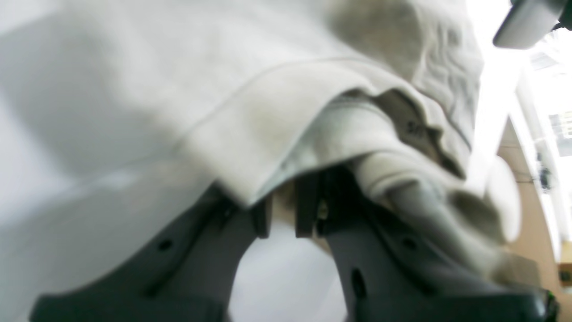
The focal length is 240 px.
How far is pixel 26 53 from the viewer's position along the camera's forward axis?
81 mm

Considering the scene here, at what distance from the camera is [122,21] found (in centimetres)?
10.0

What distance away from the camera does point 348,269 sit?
81 millimetres

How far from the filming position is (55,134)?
85 mm

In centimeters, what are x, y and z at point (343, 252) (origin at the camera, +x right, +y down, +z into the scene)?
(1.8, 3.1, 8.4)

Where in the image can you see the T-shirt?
(276, 116)

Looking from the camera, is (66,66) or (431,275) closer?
(431,275)

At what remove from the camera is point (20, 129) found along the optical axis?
0.079 m

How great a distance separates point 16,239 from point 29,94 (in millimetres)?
49

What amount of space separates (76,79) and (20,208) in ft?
0.161

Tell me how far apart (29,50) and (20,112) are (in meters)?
0.022

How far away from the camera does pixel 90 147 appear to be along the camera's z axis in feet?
0.301

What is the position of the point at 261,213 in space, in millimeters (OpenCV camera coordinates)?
(-12, 20, 96)

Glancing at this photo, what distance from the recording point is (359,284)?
7.5 centimetres

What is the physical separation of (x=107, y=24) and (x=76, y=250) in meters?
0.089

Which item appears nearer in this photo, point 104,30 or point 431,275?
point 431,275

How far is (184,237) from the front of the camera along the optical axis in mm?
62
